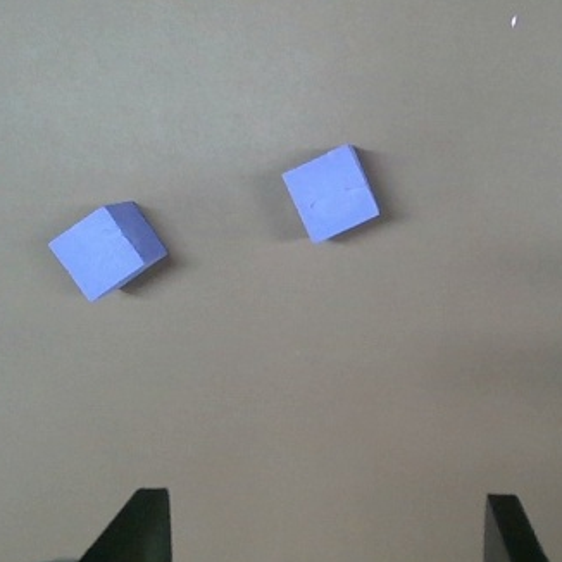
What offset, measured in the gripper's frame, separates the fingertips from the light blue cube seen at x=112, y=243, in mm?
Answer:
left by 201, up by 63, forward by 391
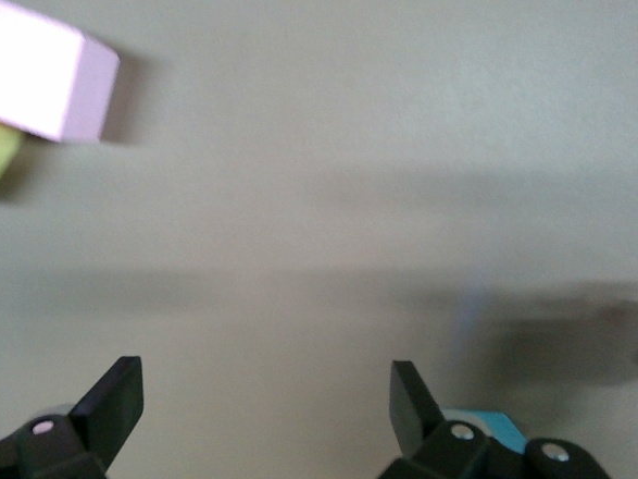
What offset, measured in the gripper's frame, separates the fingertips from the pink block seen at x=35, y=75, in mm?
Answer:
left by 141, up by 140, forward by 92
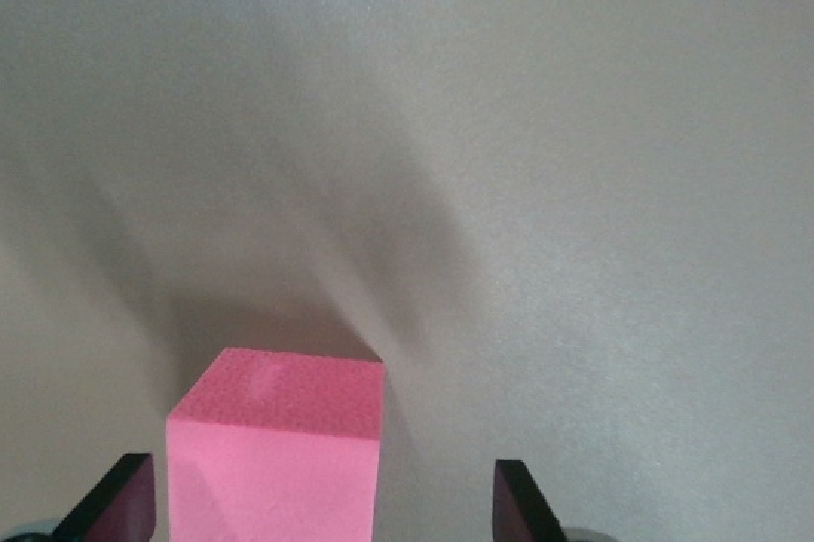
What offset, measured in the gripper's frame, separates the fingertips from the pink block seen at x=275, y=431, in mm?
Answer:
left by 13, up by 19, back by 5
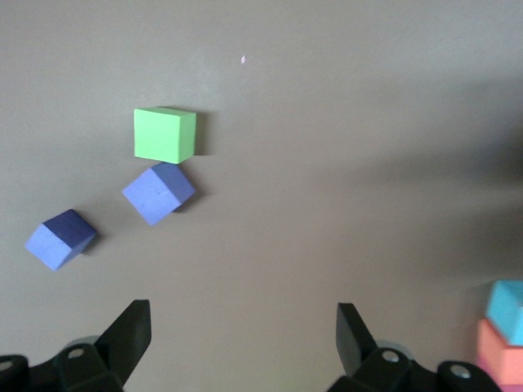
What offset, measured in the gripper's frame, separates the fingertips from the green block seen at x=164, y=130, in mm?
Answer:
left by 112, up by 127, forward by 237
